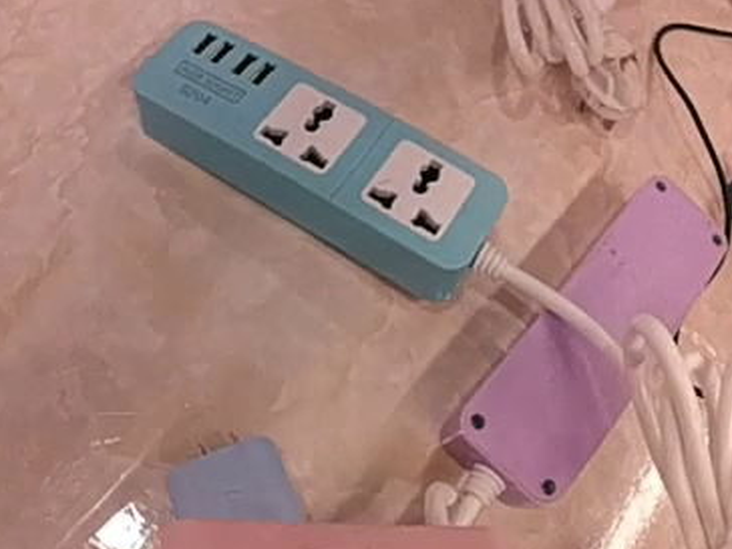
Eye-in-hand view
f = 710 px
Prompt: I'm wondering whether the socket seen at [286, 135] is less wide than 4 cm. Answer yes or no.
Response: no

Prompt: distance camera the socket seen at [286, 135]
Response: 26.4 cm

